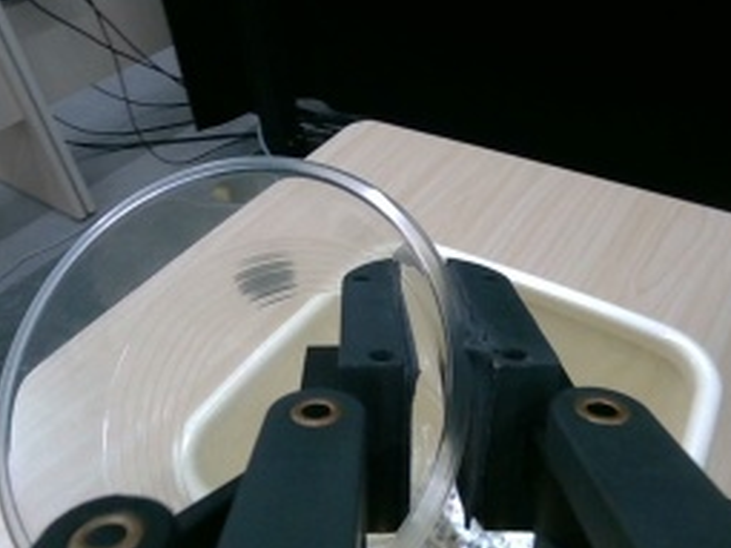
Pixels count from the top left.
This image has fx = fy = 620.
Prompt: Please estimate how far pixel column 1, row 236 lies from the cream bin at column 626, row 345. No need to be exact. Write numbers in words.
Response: one hundred eighty-eight centimetres

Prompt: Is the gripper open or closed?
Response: Mostly closed

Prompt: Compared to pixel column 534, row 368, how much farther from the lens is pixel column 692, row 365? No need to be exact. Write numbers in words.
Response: fifteen centimetres

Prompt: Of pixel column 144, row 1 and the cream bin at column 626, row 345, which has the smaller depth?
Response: the cream bin at column 626, row 345

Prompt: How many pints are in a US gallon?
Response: There are 8 pints in a US gallon.

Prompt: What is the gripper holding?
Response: A clear round plastic object

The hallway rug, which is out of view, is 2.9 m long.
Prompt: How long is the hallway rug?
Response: The hallway rug is 2.9 m long.

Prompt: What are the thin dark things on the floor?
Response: They are cables.

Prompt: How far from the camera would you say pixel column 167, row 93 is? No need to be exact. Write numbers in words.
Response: two hundred twenty-nine centimetres

